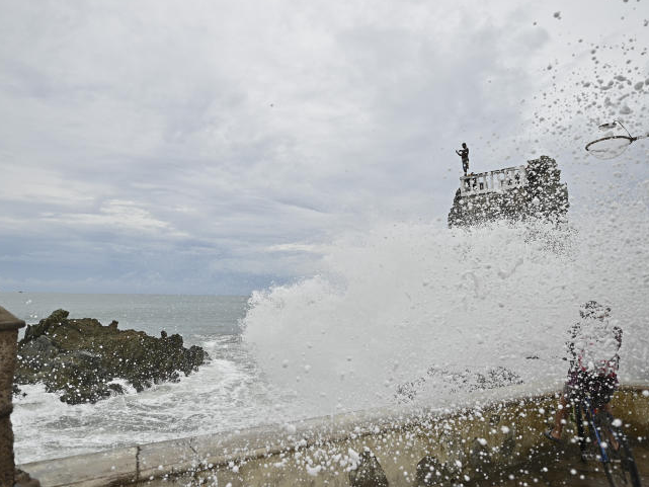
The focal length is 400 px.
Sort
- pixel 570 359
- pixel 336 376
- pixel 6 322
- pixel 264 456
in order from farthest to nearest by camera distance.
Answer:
pixel 336 376 > pixel 570 359 > pixel 264 456 > pixel 6 322

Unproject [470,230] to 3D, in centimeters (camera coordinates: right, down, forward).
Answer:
(615, -54, 1737)

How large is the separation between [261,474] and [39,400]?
1161cm

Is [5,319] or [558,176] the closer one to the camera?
[5,319]

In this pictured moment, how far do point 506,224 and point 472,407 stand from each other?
15.0 metres

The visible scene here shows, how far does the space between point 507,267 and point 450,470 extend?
8467 millimetres

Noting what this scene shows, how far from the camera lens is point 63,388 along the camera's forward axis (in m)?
12.1

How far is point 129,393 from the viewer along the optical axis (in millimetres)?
12590

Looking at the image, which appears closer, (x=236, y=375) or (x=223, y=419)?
(x=223, y=419)

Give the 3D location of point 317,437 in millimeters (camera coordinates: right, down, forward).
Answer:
(-60, 1509, 3133)

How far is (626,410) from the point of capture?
5173mm

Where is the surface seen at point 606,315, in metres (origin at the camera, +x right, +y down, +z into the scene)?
(2.92, 0.75, 4.29)

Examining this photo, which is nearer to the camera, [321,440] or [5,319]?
[5,319]

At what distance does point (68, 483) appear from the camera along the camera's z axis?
2268mm

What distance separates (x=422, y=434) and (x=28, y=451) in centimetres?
815

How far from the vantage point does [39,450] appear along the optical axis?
7.75 m

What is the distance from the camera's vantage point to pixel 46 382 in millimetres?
12504

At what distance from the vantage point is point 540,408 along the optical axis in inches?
175

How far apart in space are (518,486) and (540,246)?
9780mm

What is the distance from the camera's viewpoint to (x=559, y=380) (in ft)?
17.0

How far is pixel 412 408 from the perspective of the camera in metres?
3.74

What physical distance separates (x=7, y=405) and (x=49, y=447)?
7.80 metres

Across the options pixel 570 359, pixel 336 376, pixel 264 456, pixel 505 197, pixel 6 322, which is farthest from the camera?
pixel 505 197
